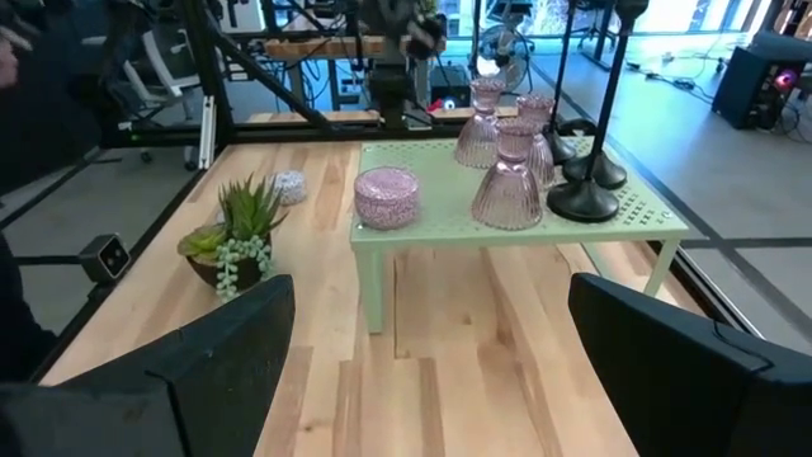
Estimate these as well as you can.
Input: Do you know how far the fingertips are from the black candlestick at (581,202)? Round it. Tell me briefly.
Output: Around 0.33 m, I'd say.
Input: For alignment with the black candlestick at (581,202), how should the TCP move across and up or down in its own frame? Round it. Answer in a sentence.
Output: Move 0.16 m to the right and 0.06 m down.
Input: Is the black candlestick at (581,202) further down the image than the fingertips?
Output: No.
